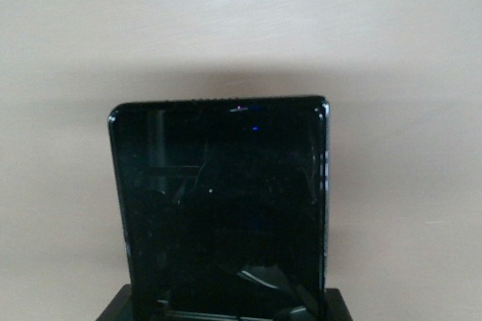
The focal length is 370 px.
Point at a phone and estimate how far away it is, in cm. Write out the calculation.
Location: (221, 179)
Opposite edges: (127, 246), (325, 244)
Apparent size = √((325 - 127)² + (246 - 244)²) = 198 px
Actual size ≈ 6.7 cm
Distance from the camera = focal length × actual size / apparent size = 370 × 6.7 / 198 = 12.5 cm
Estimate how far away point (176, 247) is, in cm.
12.5
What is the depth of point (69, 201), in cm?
20.4
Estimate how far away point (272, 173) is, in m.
0.116
